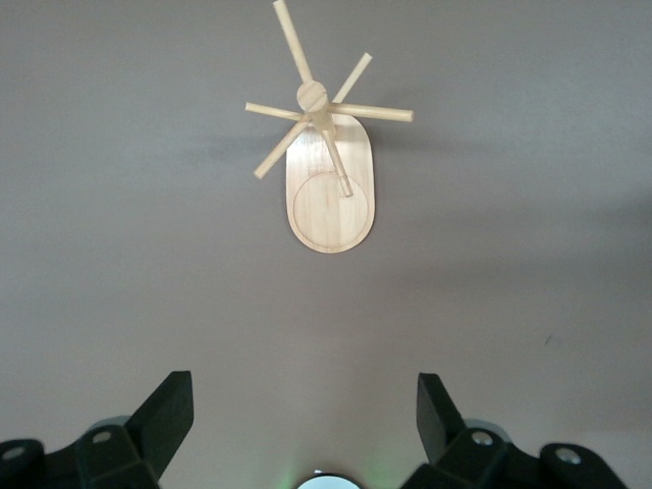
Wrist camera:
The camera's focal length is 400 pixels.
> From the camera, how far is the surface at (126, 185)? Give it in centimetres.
63.9 centimetres
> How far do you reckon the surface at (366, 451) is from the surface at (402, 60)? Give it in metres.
0.663 metres
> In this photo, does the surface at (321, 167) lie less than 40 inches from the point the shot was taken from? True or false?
true
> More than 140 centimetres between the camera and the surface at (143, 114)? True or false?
false
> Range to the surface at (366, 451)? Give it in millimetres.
711 millimetres
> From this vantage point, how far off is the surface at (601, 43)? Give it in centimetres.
57.2 centimetres
